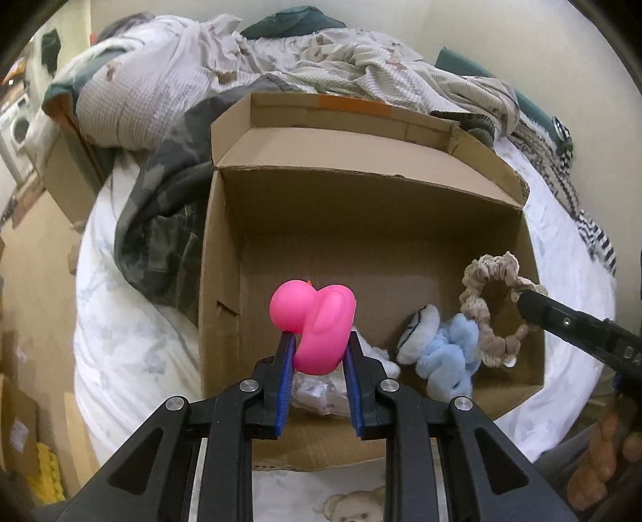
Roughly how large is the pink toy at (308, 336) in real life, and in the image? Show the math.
Physical size ≈ 4.0 cm
Endpoints: (305, 373), (314, 289)
Size in the image = √((314 - 305)² + (373 - 289)²) = 84 px
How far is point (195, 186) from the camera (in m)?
0.228
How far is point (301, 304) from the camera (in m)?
0.115
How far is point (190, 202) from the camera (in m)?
0.229
